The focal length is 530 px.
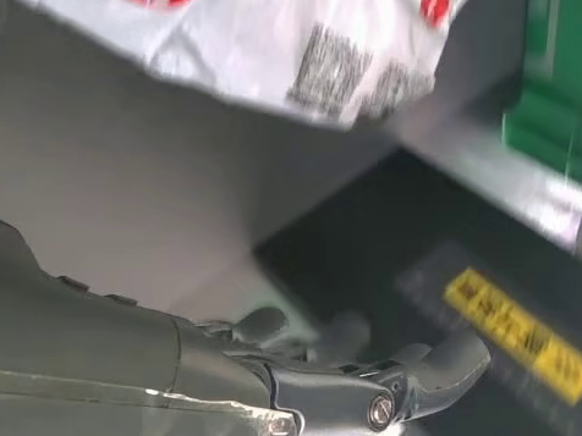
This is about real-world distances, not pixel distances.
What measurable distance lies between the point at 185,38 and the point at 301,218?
6.42 inches

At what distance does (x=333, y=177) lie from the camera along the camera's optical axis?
1.172 ft

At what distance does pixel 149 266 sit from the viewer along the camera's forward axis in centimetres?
31.0

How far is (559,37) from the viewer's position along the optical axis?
0.384 m

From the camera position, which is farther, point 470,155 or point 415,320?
point 470,155

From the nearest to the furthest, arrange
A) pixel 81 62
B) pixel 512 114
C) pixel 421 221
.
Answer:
pixel 81 62
pixel 421 221
pixel 512 114

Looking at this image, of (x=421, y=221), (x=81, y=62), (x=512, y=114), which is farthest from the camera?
(x=512, y=114)

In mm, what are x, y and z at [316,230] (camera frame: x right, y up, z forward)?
(17, -8, 344)

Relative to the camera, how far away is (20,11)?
8.46 inches

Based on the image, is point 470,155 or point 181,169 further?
point 470,155

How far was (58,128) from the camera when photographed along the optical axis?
24.5cm

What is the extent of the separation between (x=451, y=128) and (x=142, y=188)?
0.810 ft

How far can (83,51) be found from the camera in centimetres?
23.5

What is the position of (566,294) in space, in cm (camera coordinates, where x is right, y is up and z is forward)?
(14.7, -4.1, 26.6)

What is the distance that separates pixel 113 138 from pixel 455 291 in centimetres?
19.4

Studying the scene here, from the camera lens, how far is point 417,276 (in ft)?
0.980

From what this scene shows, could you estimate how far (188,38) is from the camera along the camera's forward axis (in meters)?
0.219

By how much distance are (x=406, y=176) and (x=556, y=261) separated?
0.115 metres

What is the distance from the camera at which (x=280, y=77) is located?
23.8 cm

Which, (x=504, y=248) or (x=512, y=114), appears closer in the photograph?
(x=504, y=248)

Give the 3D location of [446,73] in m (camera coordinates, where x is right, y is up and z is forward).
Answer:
(0.114, 0.105, 0.375)

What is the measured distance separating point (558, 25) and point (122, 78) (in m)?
0.319

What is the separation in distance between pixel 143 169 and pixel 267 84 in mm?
82
